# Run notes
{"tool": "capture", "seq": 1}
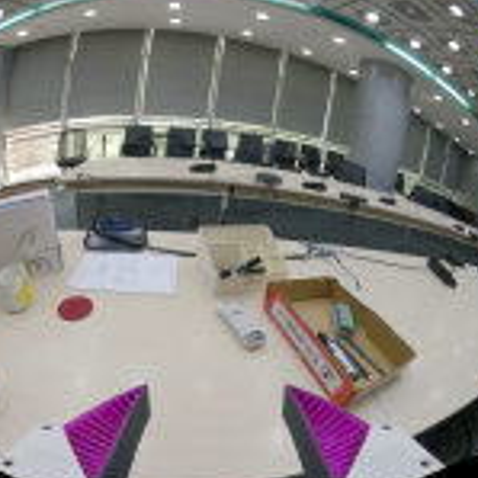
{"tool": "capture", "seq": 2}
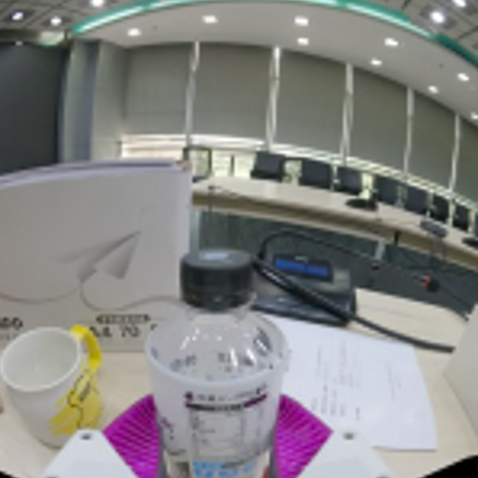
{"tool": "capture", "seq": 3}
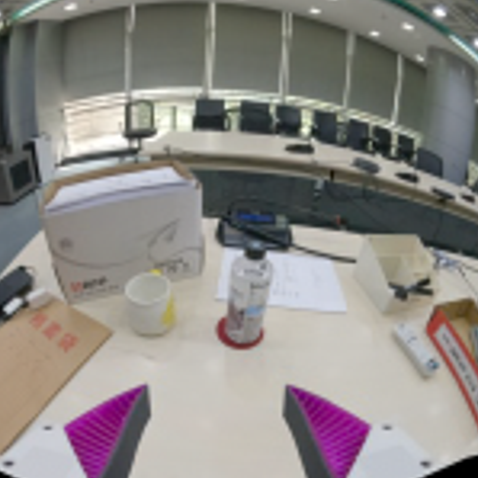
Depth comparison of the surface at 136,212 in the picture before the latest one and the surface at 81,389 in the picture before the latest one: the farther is the surface at 136,212 in the picture before the latest one.
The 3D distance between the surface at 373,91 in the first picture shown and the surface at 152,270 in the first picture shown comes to 15.5 feet.
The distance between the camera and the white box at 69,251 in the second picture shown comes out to 0.8 feet.
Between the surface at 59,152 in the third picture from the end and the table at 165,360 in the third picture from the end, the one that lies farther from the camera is the surface at 59,152 in the third picture from the end.
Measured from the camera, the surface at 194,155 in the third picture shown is 5.8 feet away.
